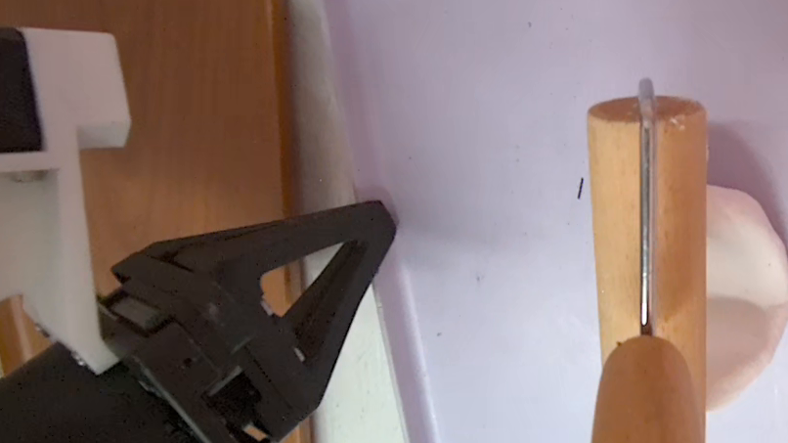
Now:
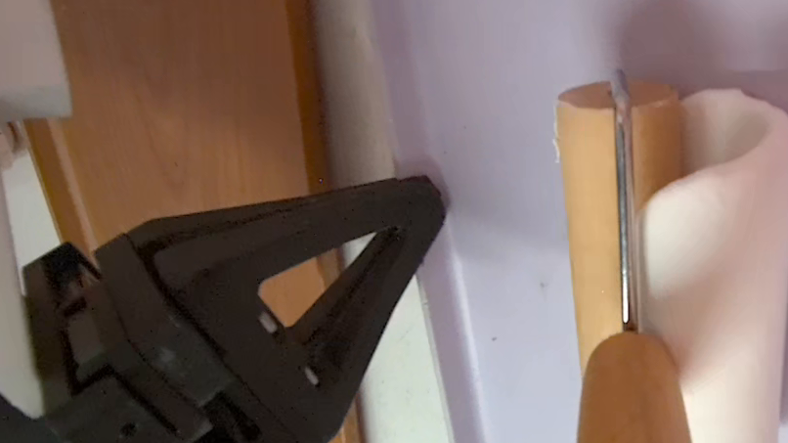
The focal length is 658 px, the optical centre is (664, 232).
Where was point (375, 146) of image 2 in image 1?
[335, 185]
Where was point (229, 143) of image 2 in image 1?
[195, 199]
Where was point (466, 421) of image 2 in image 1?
[419, 421]
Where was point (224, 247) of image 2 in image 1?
[232, 249]
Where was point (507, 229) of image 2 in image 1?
[450, 239]
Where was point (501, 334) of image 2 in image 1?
[452, 335]
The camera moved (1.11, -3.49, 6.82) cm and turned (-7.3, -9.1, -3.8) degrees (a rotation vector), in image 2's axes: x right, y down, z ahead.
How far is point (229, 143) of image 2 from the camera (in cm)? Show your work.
Same point in image 1: (195, 199)
Lens distortion: small
With the camera's turn undone = (195, 199) rotated by (7.3, 9.1, 3.8) degrees = (337, 95)
Disparity in x = 337 - 229 = 108 px
Pixels from centre = 337 - 664 = -327 px
Depth = (focal length * move right - pixels from centre * move ahead) / disparity = (658 * 1.11 - (-327) * 6.82) / 108 = (730.38 - (-2230.14)) / 108 = 2960.52 / 108 = 27.4 cm
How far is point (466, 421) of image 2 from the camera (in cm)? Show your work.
Same point in image 1: (419, 421)
Lens distortion: small, but non-square pixels can throw off triangulation
Estimated depth ~ 26.3 cm
